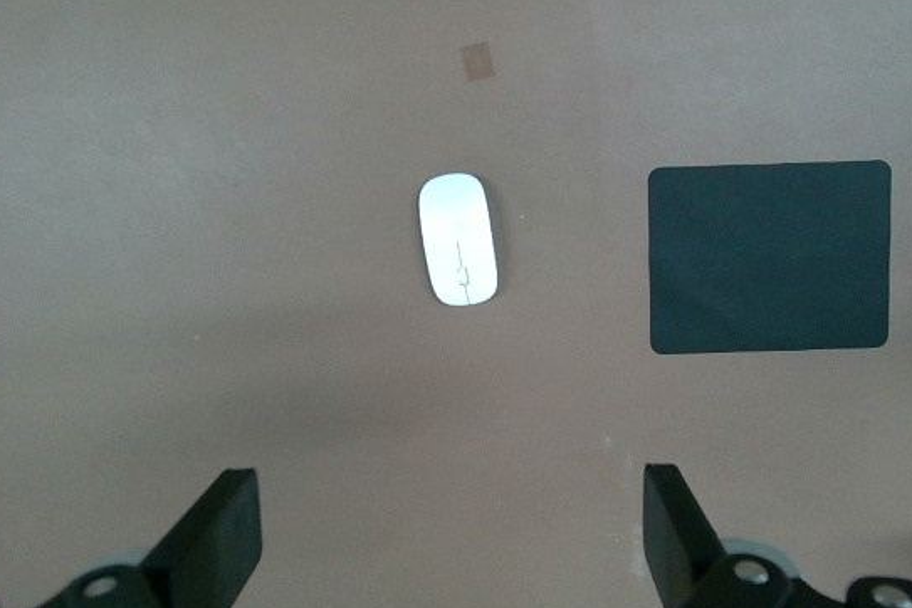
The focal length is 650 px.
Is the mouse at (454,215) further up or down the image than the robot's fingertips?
Up
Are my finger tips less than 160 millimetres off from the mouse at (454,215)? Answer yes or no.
No
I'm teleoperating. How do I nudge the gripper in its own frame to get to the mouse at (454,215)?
Left 25 millimetres, up 42 millimetres, forward 393 millimetres
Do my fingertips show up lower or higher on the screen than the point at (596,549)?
Higher
